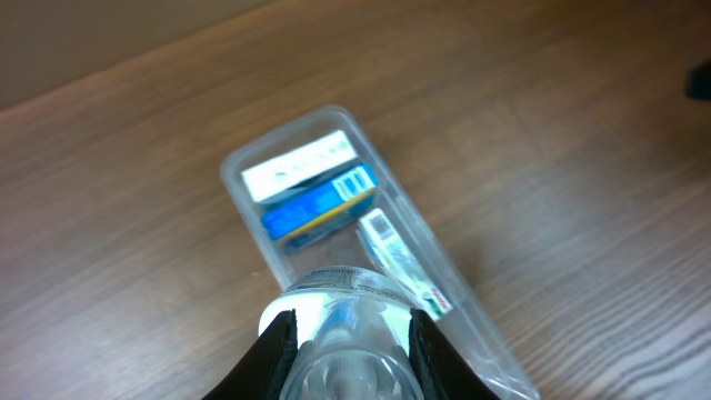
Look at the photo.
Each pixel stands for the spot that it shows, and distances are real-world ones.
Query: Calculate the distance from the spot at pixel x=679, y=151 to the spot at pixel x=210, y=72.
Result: 24.3 inches
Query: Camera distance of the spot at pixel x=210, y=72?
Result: 18.6 inches
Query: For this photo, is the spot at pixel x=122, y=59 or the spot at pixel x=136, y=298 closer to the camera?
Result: the spot at pixel x=136, y=298
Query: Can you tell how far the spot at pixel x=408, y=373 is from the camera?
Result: 3.2 inches
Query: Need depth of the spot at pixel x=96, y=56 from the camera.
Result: 17.7 inches
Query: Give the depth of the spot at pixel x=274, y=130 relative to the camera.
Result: 17.7 inches
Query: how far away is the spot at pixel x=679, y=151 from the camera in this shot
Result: 18.1 inches
